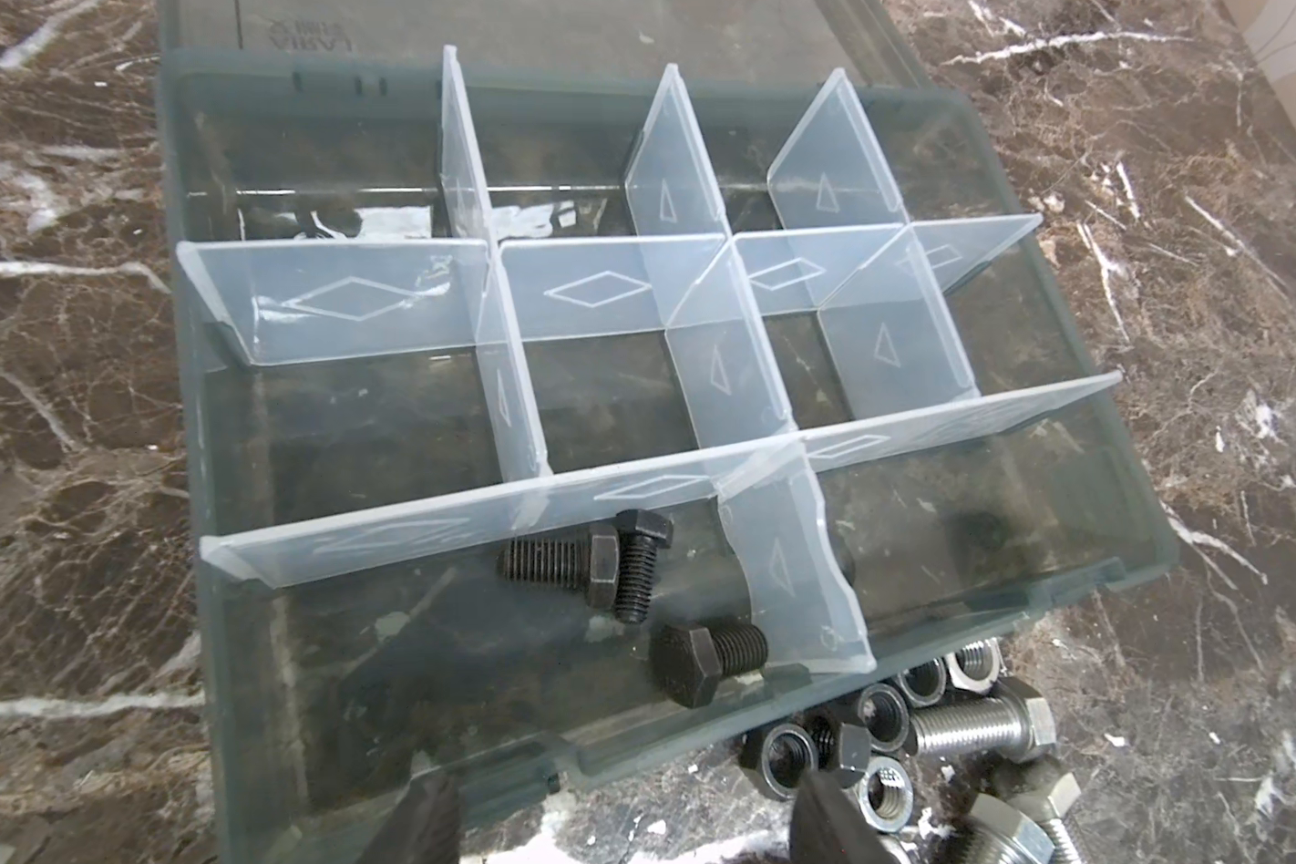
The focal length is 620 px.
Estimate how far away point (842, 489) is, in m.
0.241
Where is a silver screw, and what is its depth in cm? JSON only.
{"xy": [1008, 722], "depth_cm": 21.1}
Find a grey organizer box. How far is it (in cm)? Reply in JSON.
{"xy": [297, 300], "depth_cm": 16.5}
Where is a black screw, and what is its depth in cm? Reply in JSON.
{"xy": [643, 528], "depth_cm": 19.2}
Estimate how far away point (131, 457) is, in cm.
17.5
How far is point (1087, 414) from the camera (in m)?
0.236
